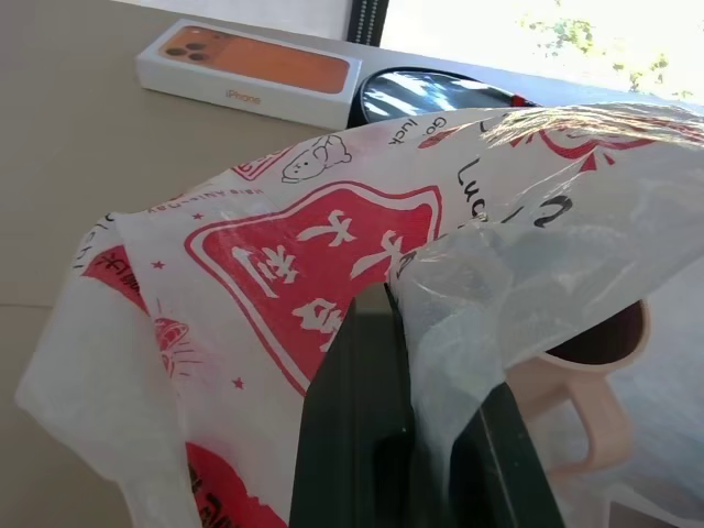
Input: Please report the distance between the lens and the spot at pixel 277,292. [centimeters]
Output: Around 14.1 cm.
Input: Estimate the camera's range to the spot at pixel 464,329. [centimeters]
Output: 6.6 cm.
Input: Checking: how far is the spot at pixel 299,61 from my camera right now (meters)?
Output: Around 0.416 m.
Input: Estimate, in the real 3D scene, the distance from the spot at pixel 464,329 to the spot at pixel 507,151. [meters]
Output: About 0.074 m.
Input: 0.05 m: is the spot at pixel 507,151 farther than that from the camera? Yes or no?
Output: yes
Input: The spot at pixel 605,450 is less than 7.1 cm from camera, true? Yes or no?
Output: no
